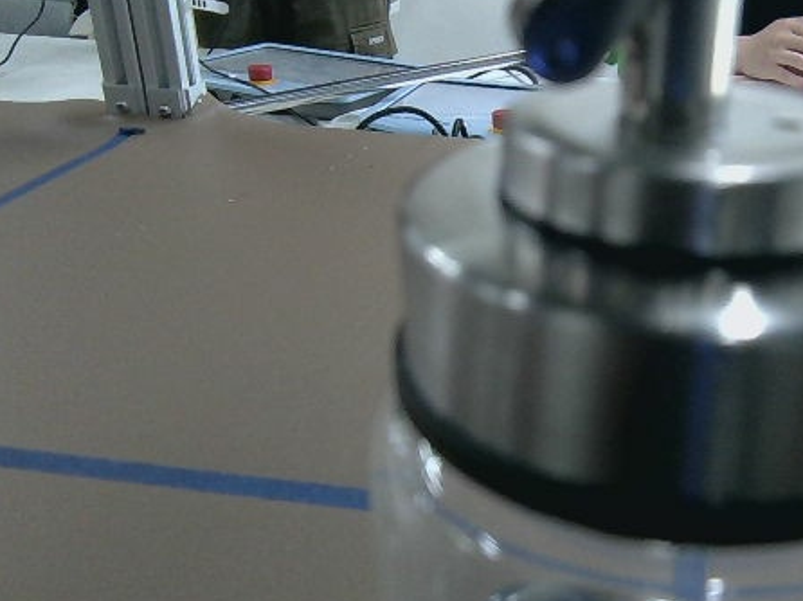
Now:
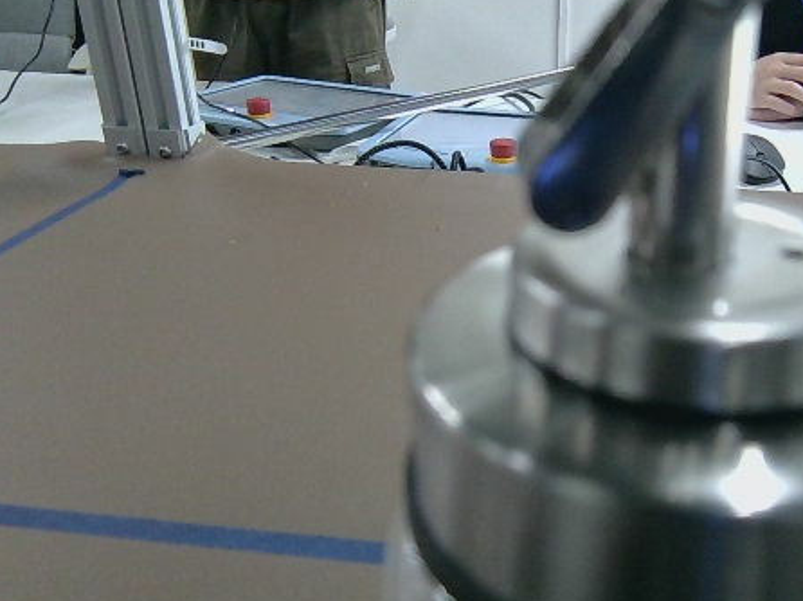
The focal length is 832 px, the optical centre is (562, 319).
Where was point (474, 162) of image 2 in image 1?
[476, 131]
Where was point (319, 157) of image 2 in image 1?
[320, 124]
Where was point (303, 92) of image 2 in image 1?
[305, 60]
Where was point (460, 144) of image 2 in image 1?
[462, 114]
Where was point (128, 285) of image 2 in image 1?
[127, 239]
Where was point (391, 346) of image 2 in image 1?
[388, 304]
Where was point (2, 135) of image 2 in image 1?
[1, 94]
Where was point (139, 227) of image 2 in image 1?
[138, 184]
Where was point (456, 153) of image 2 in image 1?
[458, 121]
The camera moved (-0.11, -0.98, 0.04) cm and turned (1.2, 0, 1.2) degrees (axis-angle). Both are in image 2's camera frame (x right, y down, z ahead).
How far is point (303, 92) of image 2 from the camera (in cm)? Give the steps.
In image 1: (305, 60)
Lens distortion: small
Without the rotation = (305, 60) rotated by (-1.2, 0, -1.2) degrees = (301, 84)
Parallax in y = 84 - 92 = -8 px, too small to triangulate
Estimated depth ≈ 114.1 cm
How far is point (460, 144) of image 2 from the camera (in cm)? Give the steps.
In image 1: (462, 114)
Lens distortion: small
Without the rotation = (462, 114) rotated by (-1.2, 0, -1.2) degrees = (458, 135)
Parallax in y = 135 - 144 = -9 px, too small to triangulate
Estimated depth ≈ 94.2 cm
